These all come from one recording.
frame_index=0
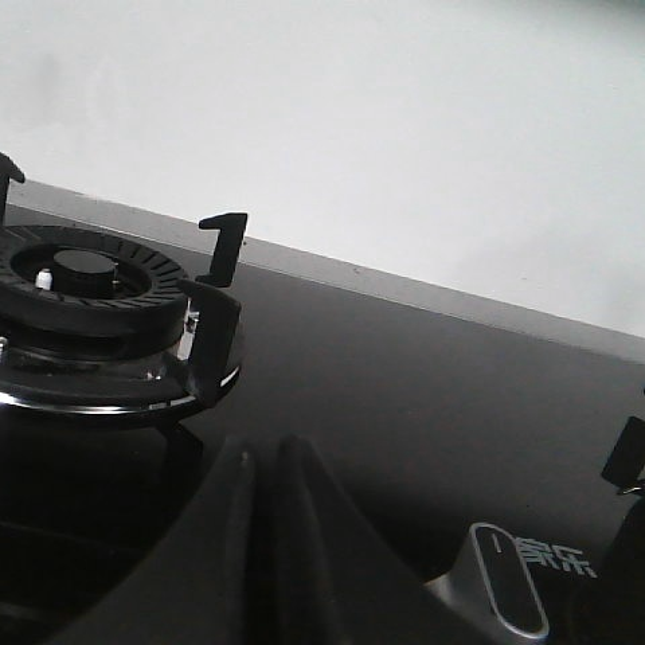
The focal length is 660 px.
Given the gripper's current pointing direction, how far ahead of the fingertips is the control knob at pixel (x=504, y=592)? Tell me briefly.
Roughly 4.5 centimeters ahead of the tips.
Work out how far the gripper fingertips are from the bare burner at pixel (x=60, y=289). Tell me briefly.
Estimated at 23.4 centimeters.
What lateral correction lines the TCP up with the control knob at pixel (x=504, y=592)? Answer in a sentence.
My estimate is 6.5 centimeters right.
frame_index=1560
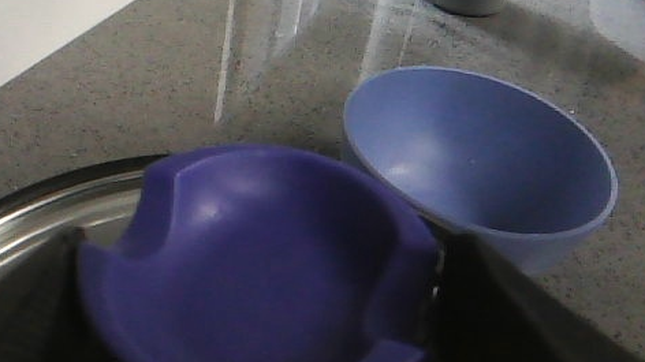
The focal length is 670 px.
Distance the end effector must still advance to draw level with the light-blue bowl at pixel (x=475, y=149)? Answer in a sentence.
I'd say 30.1 centimeters.
